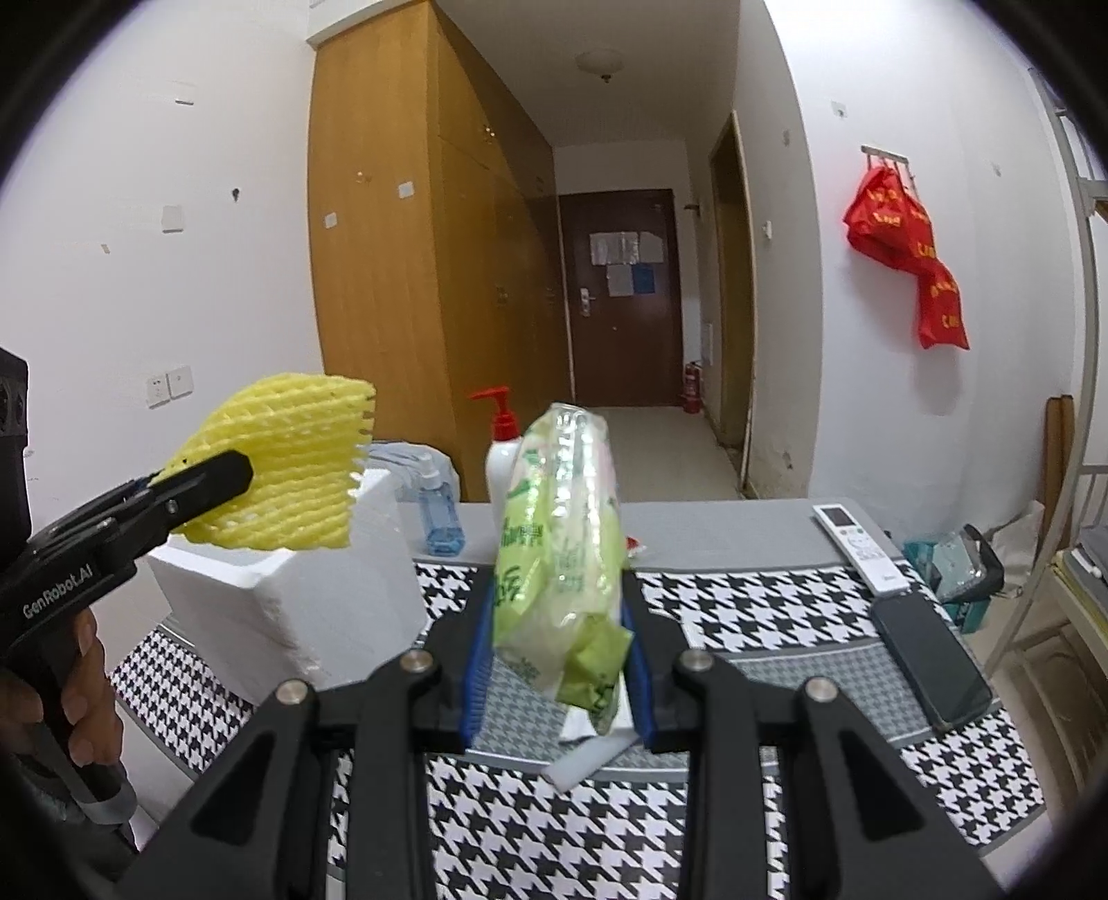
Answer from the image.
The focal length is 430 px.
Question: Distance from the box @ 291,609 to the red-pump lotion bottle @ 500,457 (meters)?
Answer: 0.252 m

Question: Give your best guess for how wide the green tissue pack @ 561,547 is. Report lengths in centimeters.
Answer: 3.3 cm

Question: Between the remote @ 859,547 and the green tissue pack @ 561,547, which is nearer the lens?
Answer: the green tissue pack

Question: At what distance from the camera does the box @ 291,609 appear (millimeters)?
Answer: 214 mm

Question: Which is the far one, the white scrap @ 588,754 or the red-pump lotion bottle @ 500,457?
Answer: the red-pump lotion bottle

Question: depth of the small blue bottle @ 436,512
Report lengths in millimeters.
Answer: 493 mm

